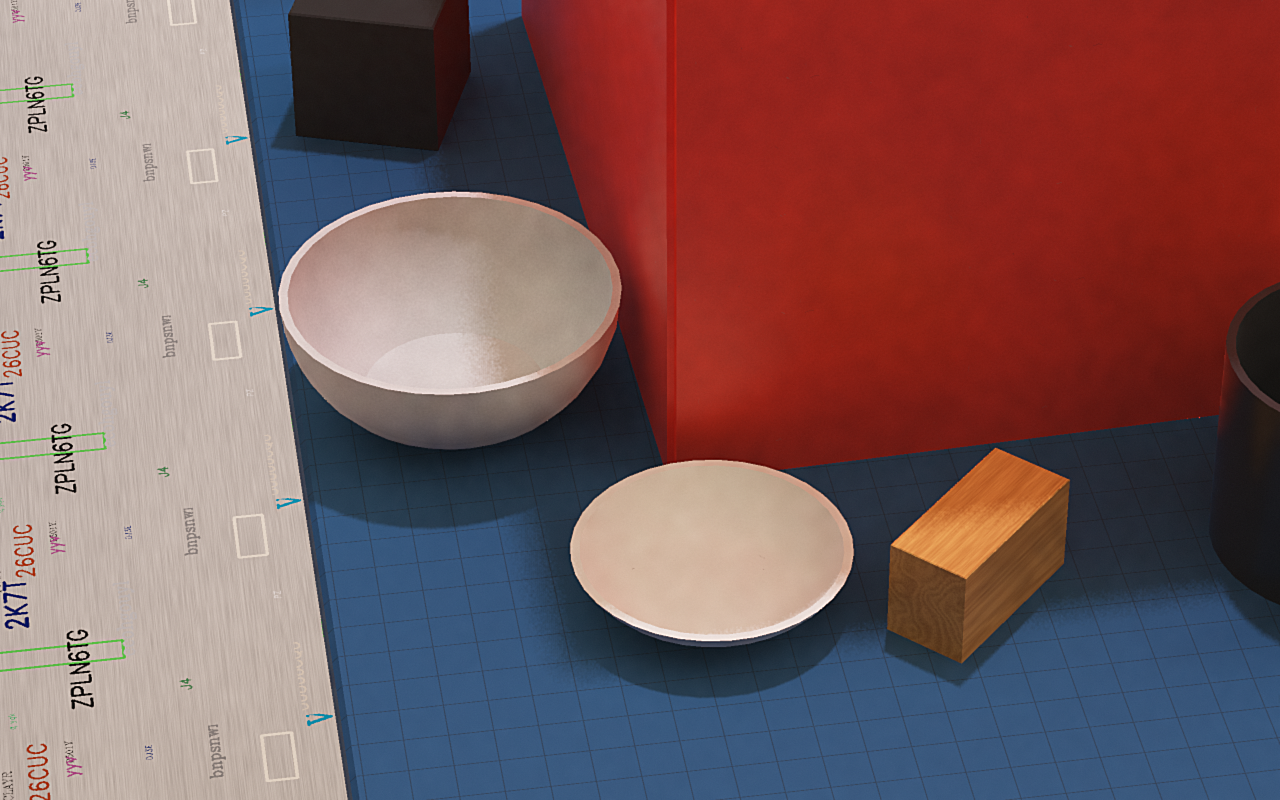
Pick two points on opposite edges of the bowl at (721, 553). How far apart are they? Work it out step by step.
Physical span ≈ 9.1 cm
Edge pixels: (571, 553), (853, 553)
Span in the image = 853 - 571 = 282 px
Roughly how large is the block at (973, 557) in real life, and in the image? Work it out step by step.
Physical span ≈ 7.3 cm
Edge pixels: (897, 632), (1058, 475)
Span in the image = sqrt((1058 - 897)^2 + (632 - 475)^2) = 225 px
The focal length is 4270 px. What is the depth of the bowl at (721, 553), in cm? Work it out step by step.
Depth = focal length * physical span / span in the image = 4270 * 9.1 / 282 = 137.8 cm
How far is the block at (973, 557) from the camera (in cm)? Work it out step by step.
Depth = focal length * physical span / span in the image = 4270 * 7.3 / 225 = 138.5 cm
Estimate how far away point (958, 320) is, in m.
1.412
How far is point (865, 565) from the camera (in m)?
1.396
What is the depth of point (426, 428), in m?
1.407
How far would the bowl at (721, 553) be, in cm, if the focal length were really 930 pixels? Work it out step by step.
Depth = focal length * physical span / span in the image = 930 * 9.1 / 282 = 30.0 cm
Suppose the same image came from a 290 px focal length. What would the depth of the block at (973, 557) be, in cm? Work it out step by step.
Depth = focal length * physical span / span in the image = 290 * 7.3 / 225 = 9.4 cm
